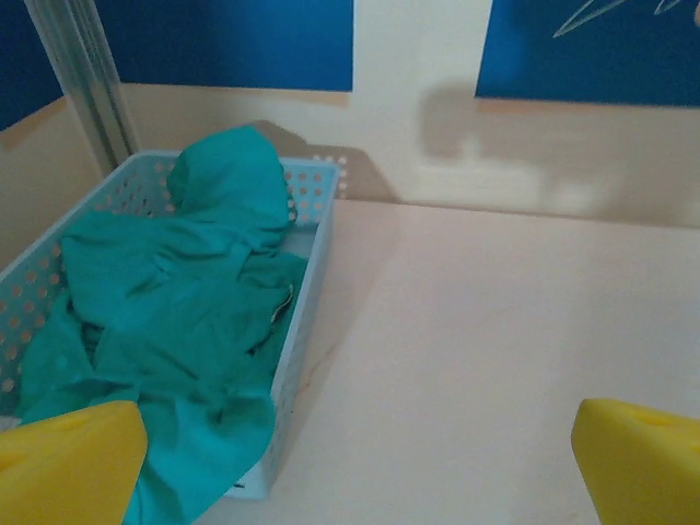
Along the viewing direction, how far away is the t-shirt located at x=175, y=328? about 0.297 meters
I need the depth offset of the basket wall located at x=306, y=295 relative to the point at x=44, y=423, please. about 0.203 meters
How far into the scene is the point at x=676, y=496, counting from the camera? about 0.066 meters
